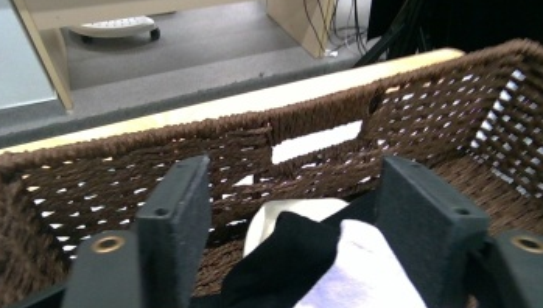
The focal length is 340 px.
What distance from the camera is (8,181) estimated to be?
156 mm

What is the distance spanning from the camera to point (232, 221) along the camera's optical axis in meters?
0.256

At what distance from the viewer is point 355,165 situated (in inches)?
10.93

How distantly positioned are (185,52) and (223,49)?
7.77 inches

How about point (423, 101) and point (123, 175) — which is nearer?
point (123, 175)

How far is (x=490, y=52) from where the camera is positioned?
27.4cm

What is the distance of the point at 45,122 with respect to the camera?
4.241 ft

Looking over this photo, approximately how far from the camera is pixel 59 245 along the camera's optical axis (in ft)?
0.657

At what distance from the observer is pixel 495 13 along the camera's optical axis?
125.6 centimetres

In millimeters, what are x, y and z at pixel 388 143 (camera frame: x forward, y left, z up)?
(284, -96, 8)

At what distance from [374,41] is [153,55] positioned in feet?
3.710

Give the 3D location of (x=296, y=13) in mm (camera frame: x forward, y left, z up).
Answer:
(1824, -131, 751)

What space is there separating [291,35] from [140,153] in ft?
6.207

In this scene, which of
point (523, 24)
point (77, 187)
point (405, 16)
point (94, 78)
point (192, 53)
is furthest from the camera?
point (192, 53)

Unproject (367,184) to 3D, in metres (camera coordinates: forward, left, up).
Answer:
(0.306, -0.086, -0.027)

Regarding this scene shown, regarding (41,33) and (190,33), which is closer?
(41,33)

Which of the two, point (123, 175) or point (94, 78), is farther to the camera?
point (94, 78)

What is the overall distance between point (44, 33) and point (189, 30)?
82.8 cm

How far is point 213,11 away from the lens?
84.39 inches

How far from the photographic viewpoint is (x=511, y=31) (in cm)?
122.1

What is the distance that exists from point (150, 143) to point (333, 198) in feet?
0.547

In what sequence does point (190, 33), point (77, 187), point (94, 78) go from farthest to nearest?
point (190, 33) > point (94, 78) > point (77, 187)

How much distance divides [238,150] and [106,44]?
1886 millimetres
